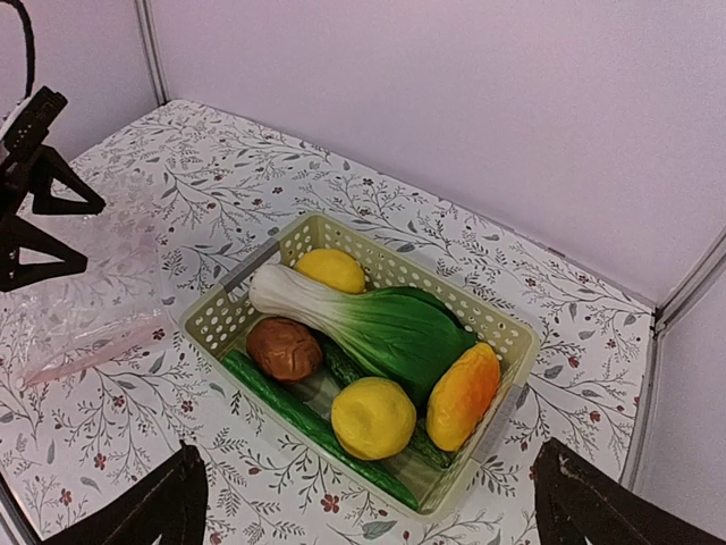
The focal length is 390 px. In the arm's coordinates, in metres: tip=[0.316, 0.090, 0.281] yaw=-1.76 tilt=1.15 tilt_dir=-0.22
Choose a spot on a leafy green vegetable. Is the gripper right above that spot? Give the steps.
Leafy green vegetable: at (386, 329)
Going straight down, the gripper lands at: (352, 522)
Gap right in the picture ≈ 0.030 m
Gap up in the picture ≈ 0.171 m
Picture right, in the arm's axes = (cos(yaw), sin(yaw)) = (cos(-1.76), sin(-1.76)) = (-0.188, -0.982)
Picture up, in the arm's axes = (-sin(yaw), cos(yaw)) = (0.982, -0.188)
Move = gap right · picture right + gap up · picture up = 0.030 · (-0.188, -0.982) + 0.171 · (0.982, -0.188) = (0.162, -0.062) m
New position = tip + move = (0.316, 0.090) + (0.162, -0.062) = (0.478, 0.028) m
Length of the move = √(0.162² + (-0.062)²) = 0.173 m
Lined up (within 0.02 m)? 0.173 ≥ 0.02, so no
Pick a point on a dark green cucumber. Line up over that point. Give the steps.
Dark green cucumber: at (284, 403)
Going straight down, the gripper lands at: (352, 522)
Gap right in the picture ≈ -0.065 m
Gap up in the picture ≈ 0.109 m
Picture right, in the arm's axes = (cos(yaw), sin(yaw)) = (cos(-1.76), sin(-1.76)) = (-0.188, -0.982)
Picture up, in the arm's axes = (-sin(yaw), cos(yaw)) = (0.982, -0.188)
Move = gap right · picture right + gap up · picture up = -0.065 · (-0.188, -0.982) + 0.109 · (0.982, -0.188) = (0.119, 0.043) m
New position = tip + move = (0.316, 0.090) + (0.119, 0.043) = (0.435, 0.133) m
Length of the move = √(0.119² + 0.043²) = 0.127 m
Lined up already (within 0.02 m)? 0.127 ≥ 0.02, so no
